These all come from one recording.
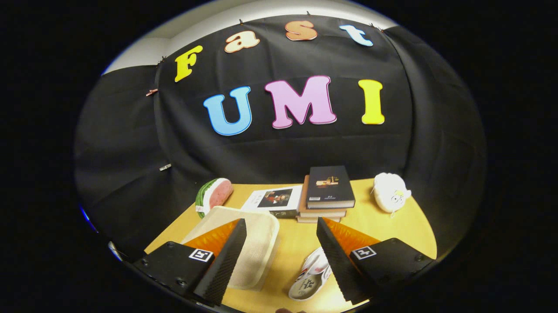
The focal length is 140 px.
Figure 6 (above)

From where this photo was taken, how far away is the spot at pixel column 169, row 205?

0.843 meters.

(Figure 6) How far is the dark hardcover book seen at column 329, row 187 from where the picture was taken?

0.517 meters.

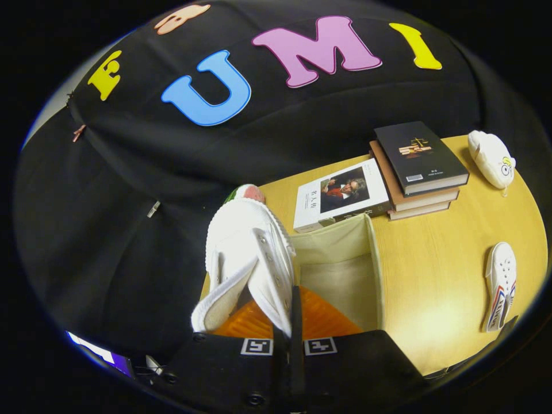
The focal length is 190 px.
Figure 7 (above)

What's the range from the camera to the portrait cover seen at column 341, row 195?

0.463 meters.

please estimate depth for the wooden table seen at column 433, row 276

0.261 meters.

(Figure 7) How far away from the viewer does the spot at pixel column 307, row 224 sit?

0.486 meters.

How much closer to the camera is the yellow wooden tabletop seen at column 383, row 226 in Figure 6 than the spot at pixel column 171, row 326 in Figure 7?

0.319 meters.

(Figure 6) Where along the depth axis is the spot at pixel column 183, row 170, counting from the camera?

0.971 meters.

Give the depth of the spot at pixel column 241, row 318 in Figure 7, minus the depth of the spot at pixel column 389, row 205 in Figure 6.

-0.311 meters.

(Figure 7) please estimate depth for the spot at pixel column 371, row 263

0.366 meters.

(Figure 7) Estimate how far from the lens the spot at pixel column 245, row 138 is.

0.714 meters.

